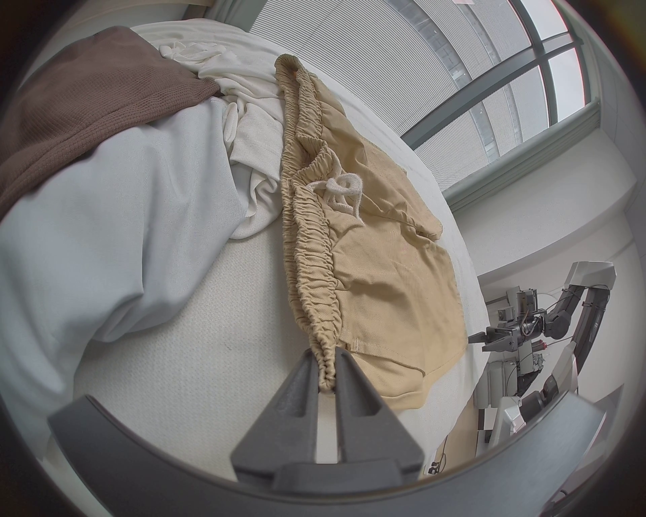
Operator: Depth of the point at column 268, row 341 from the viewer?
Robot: About 0.100 meters
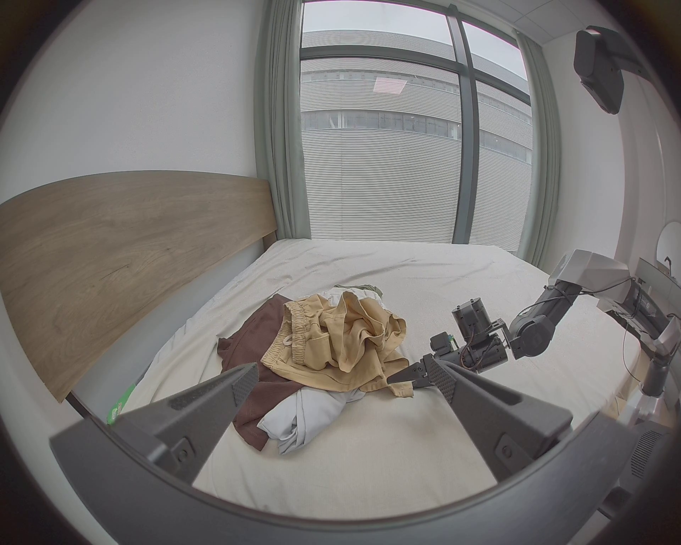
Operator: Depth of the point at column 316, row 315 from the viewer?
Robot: About 0.381 meters
